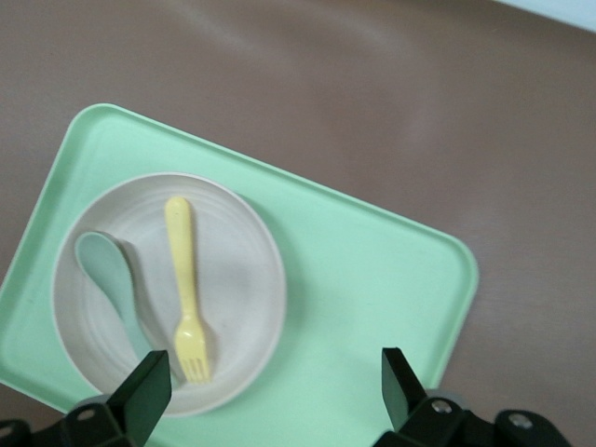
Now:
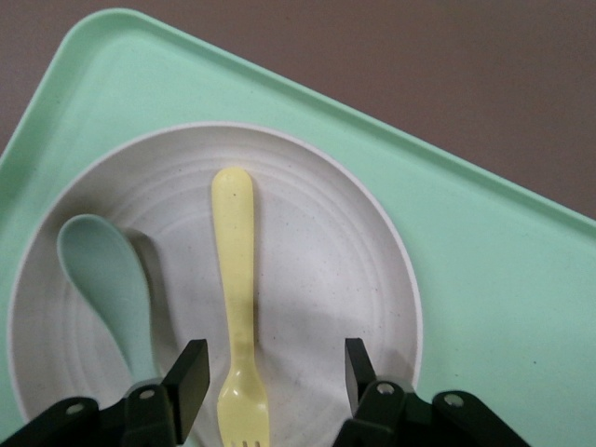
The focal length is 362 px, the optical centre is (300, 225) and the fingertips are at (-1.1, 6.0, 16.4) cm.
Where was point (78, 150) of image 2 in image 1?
[84, 192]
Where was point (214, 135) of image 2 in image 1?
[162, 179]
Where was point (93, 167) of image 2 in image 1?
[93, 203]
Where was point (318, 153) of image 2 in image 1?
[222, 187]
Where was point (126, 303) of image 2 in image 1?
[118, 283]
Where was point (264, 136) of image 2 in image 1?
[192, 178]
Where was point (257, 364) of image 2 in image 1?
[198, 316]
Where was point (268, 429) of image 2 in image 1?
[206, 354]
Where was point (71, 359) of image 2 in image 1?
[88, 319]
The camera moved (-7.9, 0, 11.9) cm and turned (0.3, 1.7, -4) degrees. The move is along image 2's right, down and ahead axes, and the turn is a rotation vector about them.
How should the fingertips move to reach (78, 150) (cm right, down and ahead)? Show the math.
In image 1: (84, 192)
Lens distortion: small
Corrected for the turn = (84, 192) rotated by (-0.3, -1.7, 4) degrees = (72, 178)
Parallax in y = 178 − 150 = 28 px
Pixels from centre = 178 − 225 = -47 px
Depth = (focal length × move down − pixels from centre × move ahead) / parallax = (362 × 0 − (-47) × 11.9) / 28 = (0 − (-559.3)) / 28 = 559.3 / 28 = 20.0 cm
Right of the camera = (x − centre x) × depth / focal length = (78 − 300) × 20.0 / 362 = -12.3 cm
Down from the camera = (y − centre y) × depth / focal length = (150 − 225) × 20.0 / 362 = -4.1 cm
Offset = (right, down, depth) − fingertips = (-12.3, -4.1, 20.0) − (-1.1, 6.0, 16.4) = (-11.2, -10.1, 3.6) cm
Would the fingertips close on that exact spot? no
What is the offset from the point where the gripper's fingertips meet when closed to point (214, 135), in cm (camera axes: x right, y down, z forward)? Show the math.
In image 1: (162, 179)
Lens distortion: small
Corrected for the turn = (162, 179) rotated by (-0.3, -1.7, 4) degrees = (153, 170)
Parallax in x = 153 − 214 = -61 px
Pixels from centre = 153 − 300 = -147 px
Depth = (focal length × move right − pixels from centre × move ahead) / parallax = (362 × (-7.9) − (-147) × 11.9) / (-61) = (-2859.8 − (-1749.3)) / (-61) = -1110.5 / (-61) = 18.2 cm
Right of the camera = (x − centre x) × depth / focal length = (214 − 300) × 18.2 / 362 = -4.3 cm
Down from the camera = (y − centre y) × depth / focal length = (135 − 225) × 18.2 / 362 = -4.5 cm
Offset = (right, down, depth) − fingertips = (-4.3, -4.5, 18.2) − (-1.1, 6.0, 16.4) = (-3.2, -10.5, 1.8) cm
Would the fingertips close on that exact spot? no
